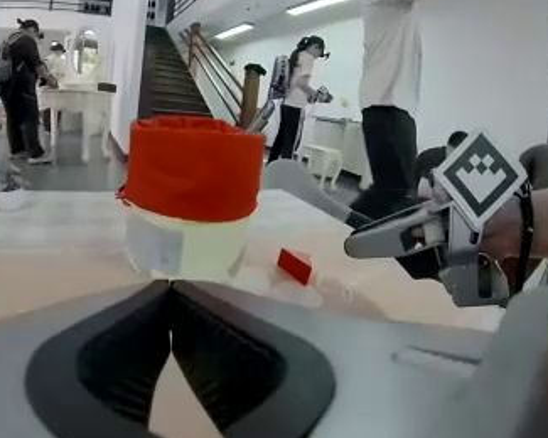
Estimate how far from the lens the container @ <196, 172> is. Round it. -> around 25 centimetres
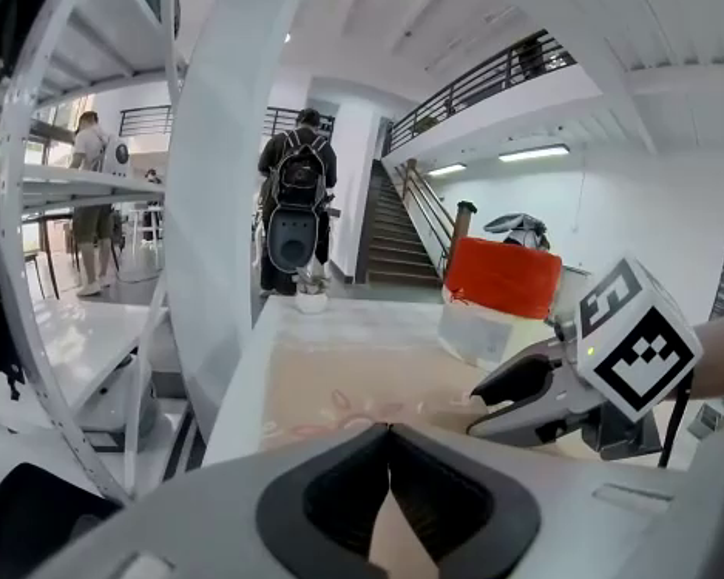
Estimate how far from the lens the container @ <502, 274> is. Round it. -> around 29 centimetres
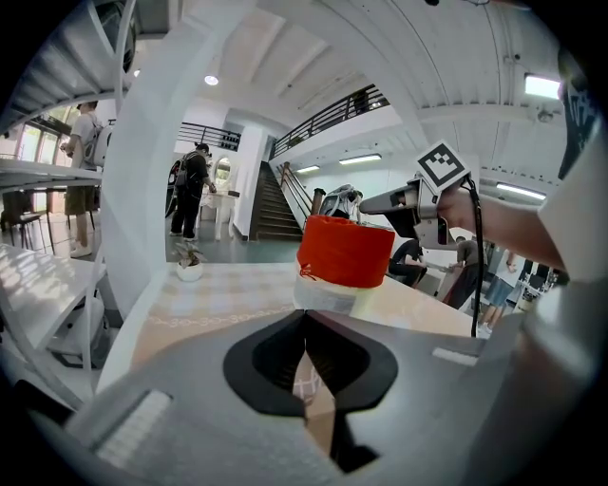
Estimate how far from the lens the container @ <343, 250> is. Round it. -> around 21 centimetres
